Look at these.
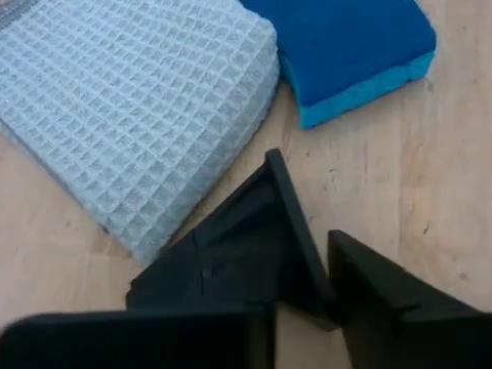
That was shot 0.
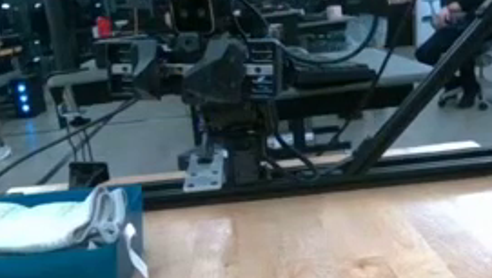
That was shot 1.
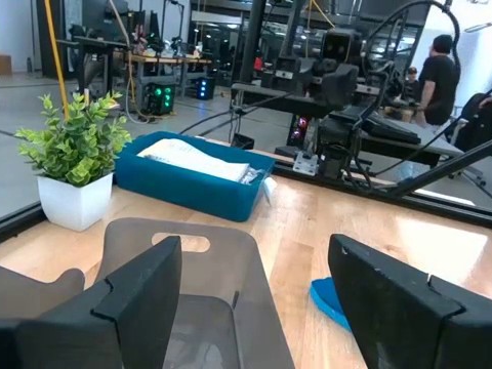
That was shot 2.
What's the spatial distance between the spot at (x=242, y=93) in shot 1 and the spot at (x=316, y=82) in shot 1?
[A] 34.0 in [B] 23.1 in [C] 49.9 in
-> [B] 23.1 in
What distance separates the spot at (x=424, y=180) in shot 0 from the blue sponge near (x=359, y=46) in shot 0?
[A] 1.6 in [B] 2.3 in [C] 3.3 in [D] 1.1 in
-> [B] 2.3 in
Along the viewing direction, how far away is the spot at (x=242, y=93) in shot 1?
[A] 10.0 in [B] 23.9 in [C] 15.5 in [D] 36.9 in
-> [B] 23.9 in
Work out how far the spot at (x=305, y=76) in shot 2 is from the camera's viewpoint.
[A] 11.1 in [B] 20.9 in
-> [B] 20.9 in
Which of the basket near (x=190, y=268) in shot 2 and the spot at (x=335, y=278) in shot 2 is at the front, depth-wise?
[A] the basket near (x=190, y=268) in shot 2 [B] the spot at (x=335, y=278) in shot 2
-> [B] the spot at (x=335, y=278) in shot 2
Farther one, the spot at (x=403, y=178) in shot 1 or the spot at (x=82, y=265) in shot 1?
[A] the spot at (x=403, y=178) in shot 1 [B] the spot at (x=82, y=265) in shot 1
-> [A] the spot at (x=403, y=178) in shot 1
